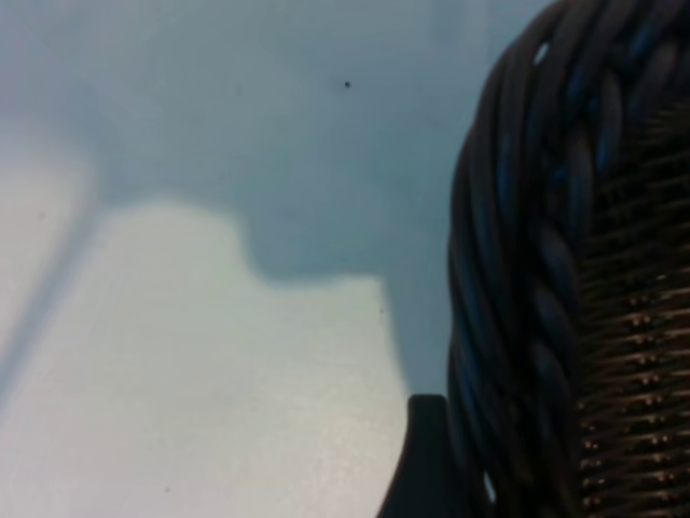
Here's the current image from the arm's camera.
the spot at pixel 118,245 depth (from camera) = 156 mm
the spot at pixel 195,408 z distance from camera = 165 mm
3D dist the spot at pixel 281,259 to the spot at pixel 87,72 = 72 mm
